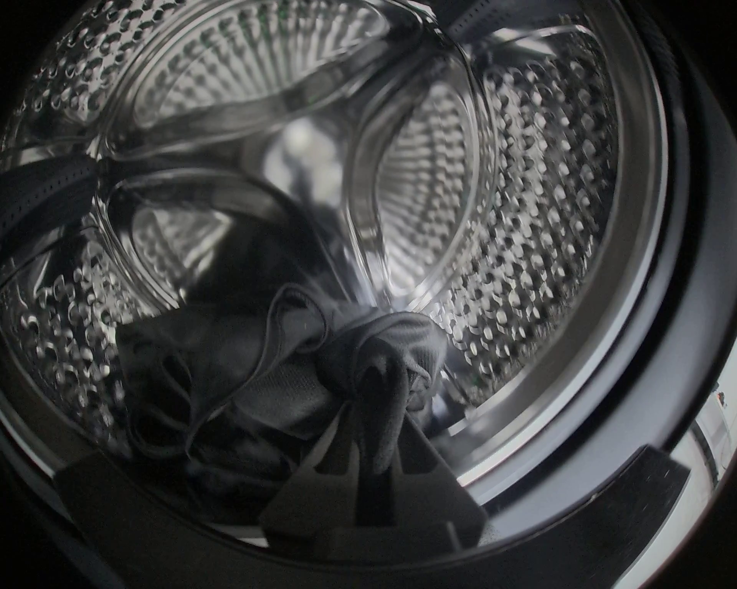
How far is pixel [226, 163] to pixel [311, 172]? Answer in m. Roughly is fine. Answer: 0.08m
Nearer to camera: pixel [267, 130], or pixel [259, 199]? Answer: pixel [267, 130]
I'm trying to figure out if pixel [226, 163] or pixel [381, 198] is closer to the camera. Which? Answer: pixel [226, 163]
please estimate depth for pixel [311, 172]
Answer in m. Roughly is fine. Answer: 0.16m
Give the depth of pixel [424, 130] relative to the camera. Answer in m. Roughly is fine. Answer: 0.19m
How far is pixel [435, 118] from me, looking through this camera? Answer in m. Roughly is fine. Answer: 0.18m
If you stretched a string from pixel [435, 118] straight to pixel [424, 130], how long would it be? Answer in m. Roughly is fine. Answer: 0.02m
